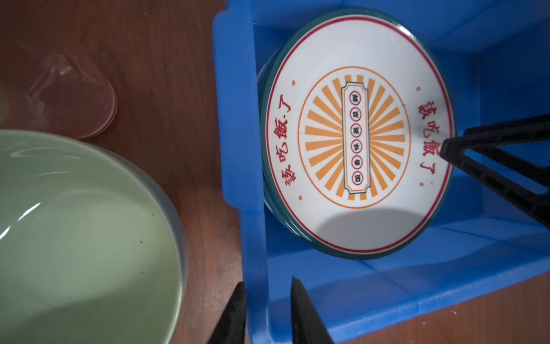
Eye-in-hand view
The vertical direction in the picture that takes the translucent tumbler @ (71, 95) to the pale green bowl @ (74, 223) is down.
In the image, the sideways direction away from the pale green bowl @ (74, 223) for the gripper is right.
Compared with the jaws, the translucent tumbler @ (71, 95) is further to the left in the image.
